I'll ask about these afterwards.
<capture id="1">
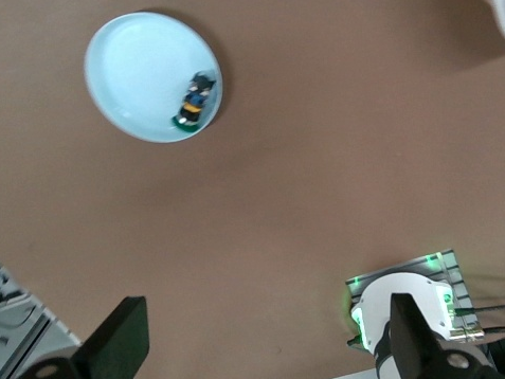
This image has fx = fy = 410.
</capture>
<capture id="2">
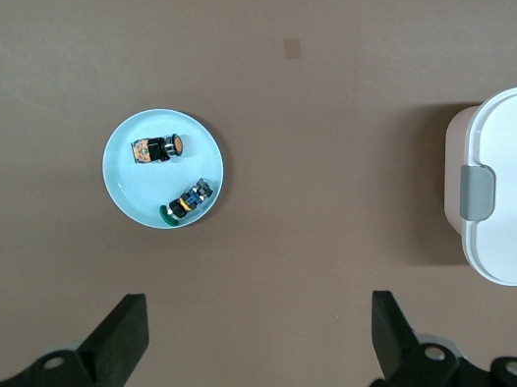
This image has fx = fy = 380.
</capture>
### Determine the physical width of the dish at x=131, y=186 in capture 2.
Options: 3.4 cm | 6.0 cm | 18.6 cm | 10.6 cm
18.6 cm

